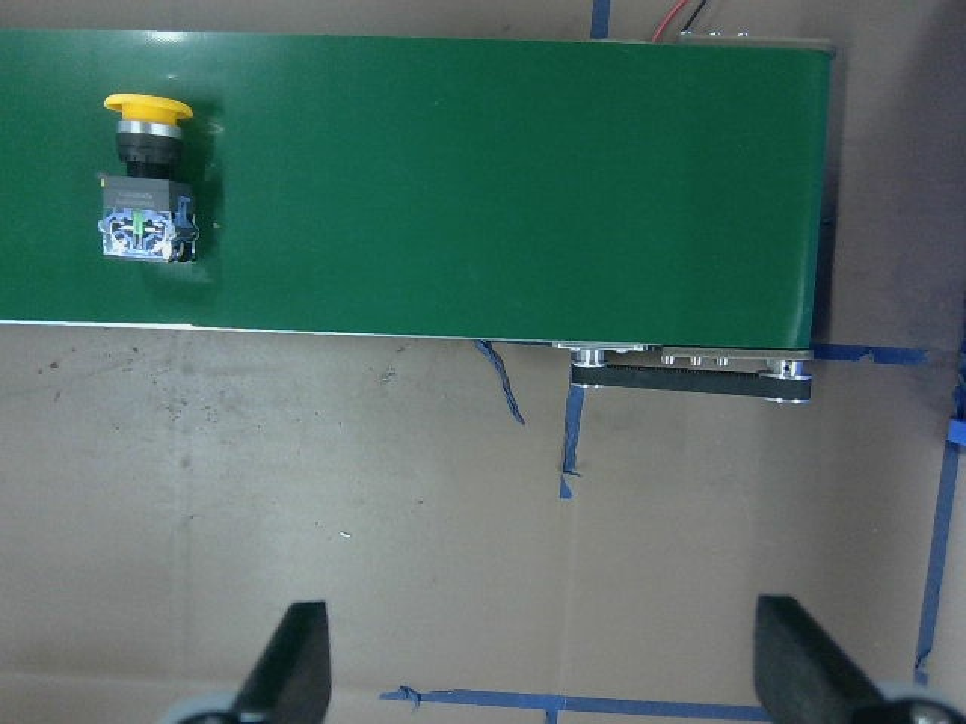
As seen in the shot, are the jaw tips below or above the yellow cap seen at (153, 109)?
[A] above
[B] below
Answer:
B
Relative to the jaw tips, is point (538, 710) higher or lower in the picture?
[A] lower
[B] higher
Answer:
A
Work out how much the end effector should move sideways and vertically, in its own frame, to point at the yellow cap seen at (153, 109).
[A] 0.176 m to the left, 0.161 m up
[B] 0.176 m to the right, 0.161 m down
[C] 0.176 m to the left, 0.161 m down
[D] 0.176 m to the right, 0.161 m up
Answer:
A
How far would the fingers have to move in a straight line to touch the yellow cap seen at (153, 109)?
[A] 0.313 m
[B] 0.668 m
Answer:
A
